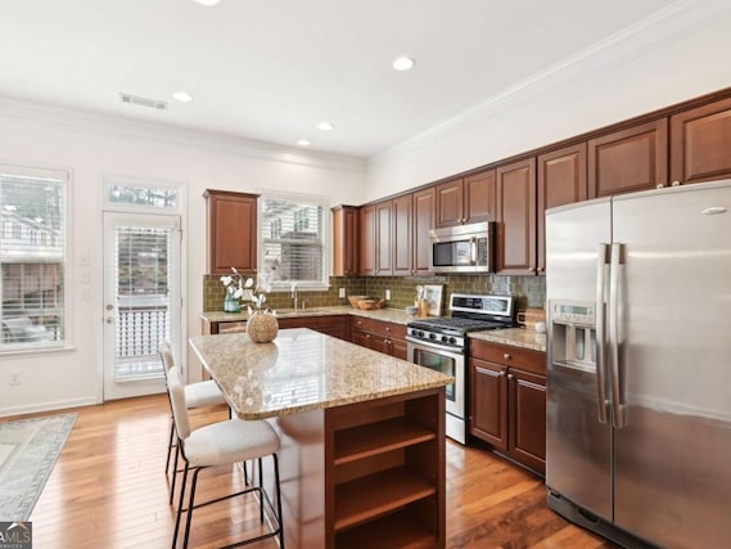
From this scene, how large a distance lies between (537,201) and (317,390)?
2.28m

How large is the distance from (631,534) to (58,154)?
5.53 meters

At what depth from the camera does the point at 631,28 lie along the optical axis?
2676mm

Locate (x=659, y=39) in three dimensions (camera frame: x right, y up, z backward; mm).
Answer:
(1924, 1540, -2627)

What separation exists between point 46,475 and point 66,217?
2.56m

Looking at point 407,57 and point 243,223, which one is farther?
point 243,223

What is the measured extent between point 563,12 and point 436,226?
2006 millimetres

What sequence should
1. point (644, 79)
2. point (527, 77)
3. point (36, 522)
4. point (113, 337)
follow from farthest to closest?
point (113, 337) > point (527, 77) > point (644, 79) > point (36, 522)

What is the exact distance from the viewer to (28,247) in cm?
397

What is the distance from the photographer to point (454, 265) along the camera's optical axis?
3790 millimetres

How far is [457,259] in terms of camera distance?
373 cm

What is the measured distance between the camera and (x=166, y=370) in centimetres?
209

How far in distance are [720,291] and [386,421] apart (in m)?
1.55

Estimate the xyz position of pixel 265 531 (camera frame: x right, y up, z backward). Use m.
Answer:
(-0.55, -1.41, -2.17)

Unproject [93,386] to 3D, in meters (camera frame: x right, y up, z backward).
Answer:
(-2.92, -1.20, -4.23)

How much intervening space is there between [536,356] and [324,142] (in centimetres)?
366

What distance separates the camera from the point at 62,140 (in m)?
4.05

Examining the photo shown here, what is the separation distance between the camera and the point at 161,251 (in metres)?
4.55

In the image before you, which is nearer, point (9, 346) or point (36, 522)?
point (36, 522)

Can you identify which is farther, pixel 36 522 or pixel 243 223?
pixel 243 223

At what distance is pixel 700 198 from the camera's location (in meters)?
1.74

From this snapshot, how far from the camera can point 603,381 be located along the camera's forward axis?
2.02 metres

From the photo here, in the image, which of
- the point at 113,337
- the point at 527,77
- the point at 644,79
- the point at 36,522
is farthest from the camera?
the point at 113,337
